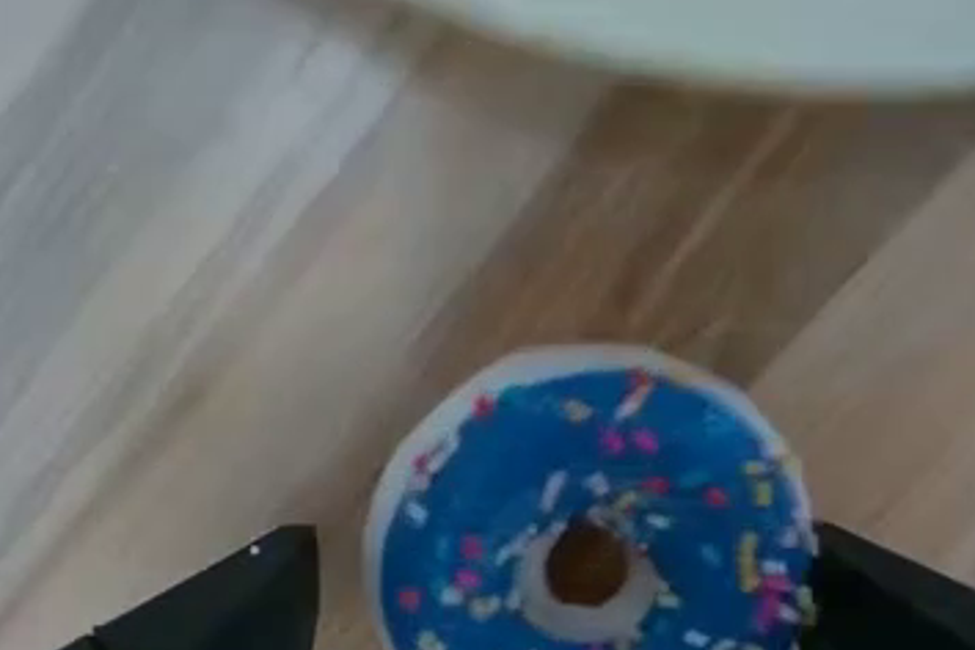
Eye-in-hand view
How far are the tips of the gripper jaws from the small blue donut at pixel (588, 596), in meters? 0.012
